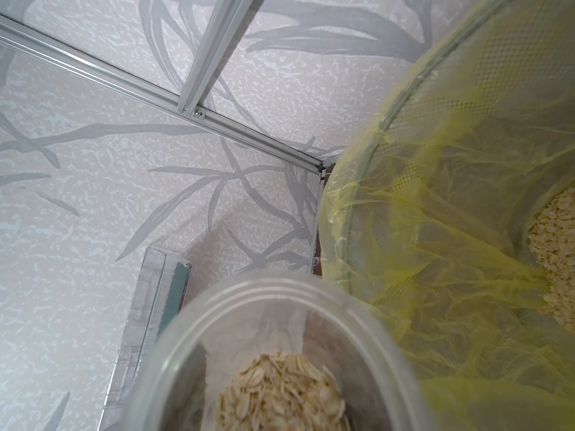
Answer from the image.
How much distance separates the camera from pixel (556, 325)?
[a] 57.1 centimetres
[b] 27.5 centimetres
b

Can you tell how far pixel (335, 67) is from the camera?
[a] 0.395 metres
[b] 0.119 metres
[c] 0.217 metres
a

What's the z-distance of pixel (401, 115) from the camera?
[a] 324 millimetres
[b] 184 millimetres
b

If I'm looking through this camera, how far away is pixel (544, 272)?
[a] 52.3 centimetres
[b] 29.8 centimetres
b

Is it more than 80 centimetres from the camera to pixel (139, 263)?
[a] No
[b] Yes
a

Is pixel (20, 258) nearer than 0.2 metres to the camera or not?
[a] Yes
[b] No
b

